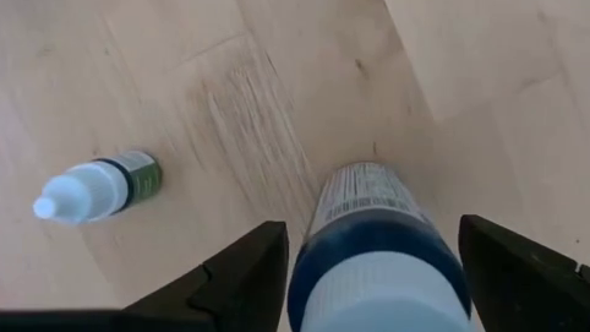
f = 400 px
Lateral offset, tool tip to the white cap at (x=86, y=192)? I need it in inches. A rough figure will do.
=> left: 3
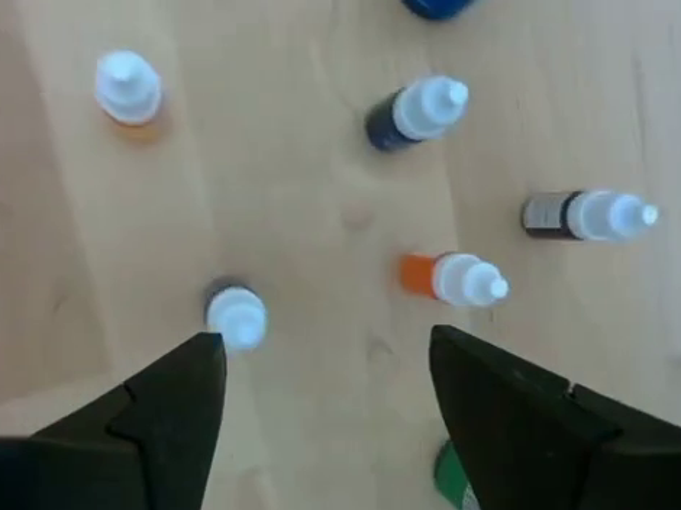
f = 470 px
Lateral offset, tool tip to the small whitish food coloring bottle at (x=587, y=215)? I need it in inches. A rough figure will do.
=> right: 4
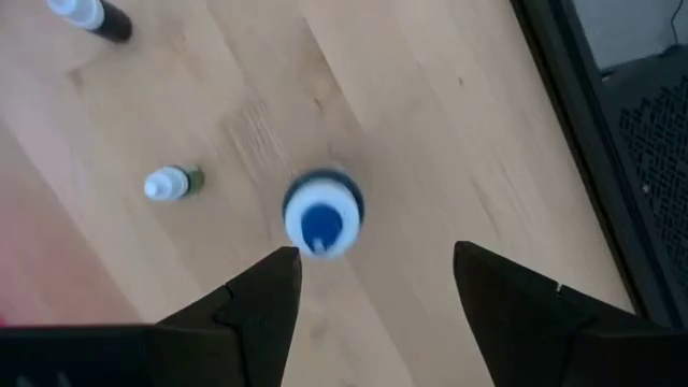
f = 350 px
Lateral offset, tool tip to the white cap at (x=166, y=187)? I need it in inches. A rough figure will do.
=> left: 4
